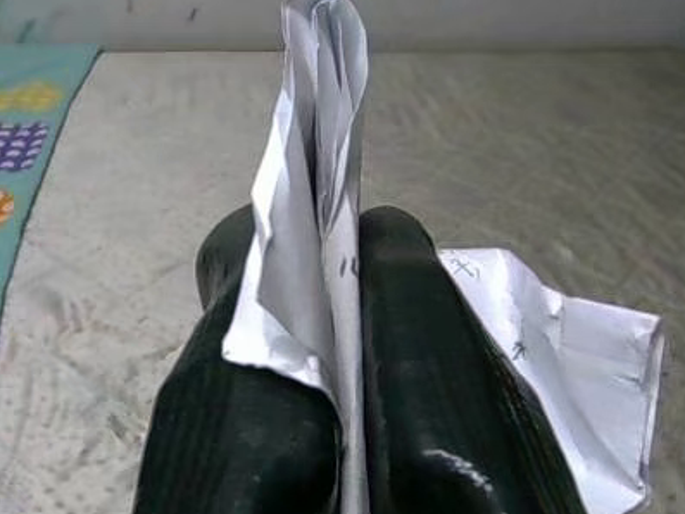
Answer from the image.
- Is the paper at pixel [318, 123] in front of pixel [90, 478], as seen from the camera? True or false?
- true
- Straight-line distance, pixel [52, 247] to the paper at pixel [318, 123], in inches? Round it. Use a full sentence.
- From pixel [52, 247] to the paper at pixel [318, 123] it is 30 in.
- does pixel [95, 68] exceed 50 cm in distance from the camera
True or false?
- true
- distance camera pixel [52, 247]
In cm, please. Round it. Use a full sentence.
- Pixel [52, 247] has a depth from the camera of 79 cm.
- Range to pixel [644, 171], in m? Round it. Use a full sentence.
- From the viewpoint of this photo, pixel [644, 171] is 1.04 m away.
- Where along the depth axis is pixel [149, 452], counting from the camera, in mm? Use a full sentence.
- Pixel [149, 452] is at a depth of 61 mm.
